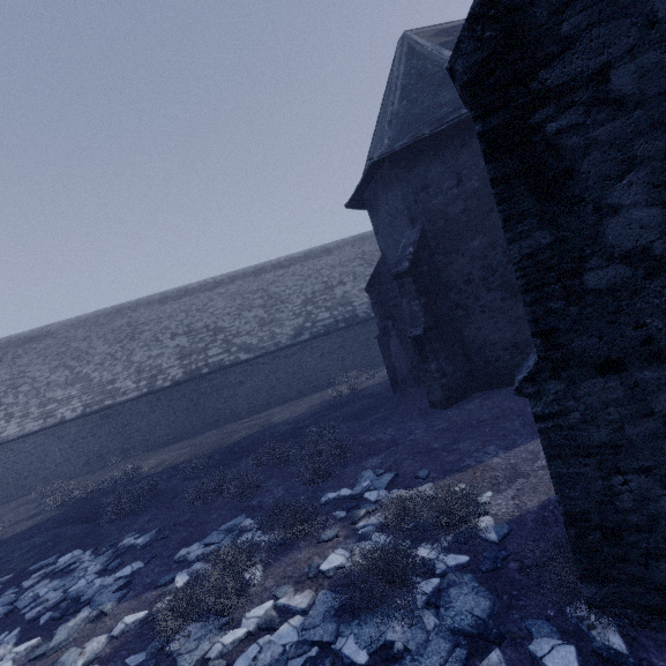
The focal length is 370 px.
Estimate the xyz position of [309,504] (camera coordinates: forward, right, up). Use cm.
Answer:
(670, -43, -310)

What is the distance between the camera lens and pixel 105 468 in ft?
59.4

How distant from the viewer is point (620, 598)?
3230 mm

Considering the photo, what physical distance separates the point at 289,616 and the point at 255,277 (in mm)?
23425

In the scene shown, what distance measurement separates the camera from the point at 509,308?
10074 millimetres

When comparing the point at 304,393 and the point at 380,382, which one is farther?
the point at 304,393

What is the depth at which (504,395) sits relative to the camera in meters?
9.88

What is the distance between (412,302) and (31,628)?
10.3 metres

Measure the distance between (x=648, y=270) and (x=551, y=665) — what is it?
319 cm

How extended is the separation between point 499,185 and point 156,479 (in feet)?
42.5

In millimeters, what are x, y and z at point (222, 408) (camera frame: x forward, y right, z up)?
(19942, -6028, -4038)

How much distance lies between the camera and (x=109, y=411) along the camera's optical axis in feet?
62.0

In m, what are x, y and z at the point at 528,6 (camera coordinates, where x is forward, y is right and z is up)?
(2.77, 1.46, 2.45)

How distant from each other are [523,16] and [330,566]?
20.6 ft

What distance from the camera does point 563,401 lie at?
10.3ft

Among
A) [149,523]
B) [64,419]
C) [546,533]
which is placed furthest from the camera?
[64,419]

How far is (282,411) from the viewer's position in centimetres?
1767

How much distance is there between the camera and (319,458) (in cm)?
874

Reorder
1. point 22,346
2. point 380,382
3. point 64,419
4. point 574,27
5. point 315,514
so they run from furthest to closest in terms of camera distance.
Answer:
1. point 22,346
2. point 64,419
3. point 380,382
4. point 315,514
5. point 574,27

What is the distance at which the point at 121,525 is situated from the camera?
9.51 metres

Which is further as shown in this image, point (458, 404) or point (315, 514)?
point (458, 404)

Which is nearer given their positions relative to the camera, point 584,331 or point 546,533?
point 584,331

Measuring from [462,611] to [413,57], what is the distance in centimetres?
1401
